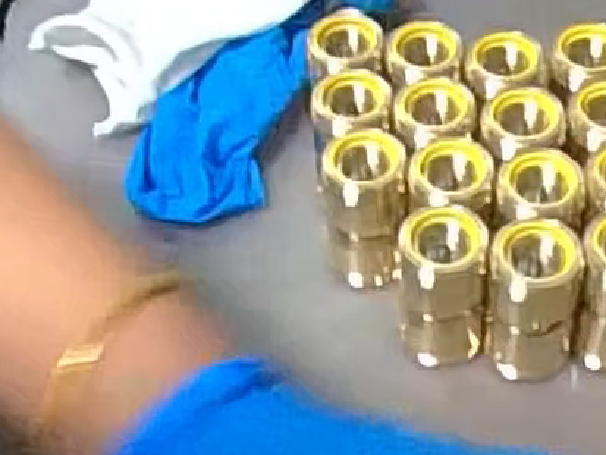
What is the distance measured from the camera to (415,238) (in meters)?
0.389

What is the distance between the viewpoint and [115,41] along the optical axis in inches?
18.76

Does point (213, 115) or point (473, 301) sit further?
point (213, 115)

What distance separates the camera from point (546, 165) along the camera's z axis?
15.71 inches

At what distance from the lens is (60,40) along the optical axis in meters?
0.484

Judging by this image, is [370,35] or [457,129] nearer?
[457,129]

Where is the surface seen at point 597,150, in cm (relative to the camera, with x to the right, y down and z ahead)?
(10.9, -2.8, 40.8)

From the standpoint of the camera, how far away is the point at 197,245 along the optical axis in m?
0.456

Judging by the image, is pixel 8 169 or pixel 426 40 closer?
pixel 8 169

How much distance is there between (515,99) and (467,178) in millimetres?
42

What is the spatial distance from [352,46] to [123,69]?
0.332 feet

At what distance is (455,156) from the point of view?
0.405m

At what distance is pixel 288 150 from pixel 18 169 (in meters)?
0.161

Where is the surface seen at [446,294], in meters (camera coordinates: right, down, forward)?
(0.053, 0.024, 0.408)

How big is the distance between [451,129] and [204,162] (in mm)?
107

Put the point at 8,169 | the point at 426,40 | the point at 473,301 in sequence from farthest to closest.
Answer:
the point at 426,40, the point at 473,301, the point at 8,169

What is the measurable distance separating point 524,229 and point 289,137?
0.382 feet

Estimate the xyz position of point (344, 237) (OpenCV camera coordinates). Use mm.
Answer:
(16, 4, 423)

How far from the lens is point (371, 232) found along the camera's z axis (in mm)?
418

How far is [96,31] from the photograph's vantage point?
47.6cm

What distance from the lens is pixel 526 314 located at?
40.3 cm

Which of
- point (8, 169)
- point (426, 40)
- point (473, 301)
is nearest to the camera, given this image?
point (8, 169)
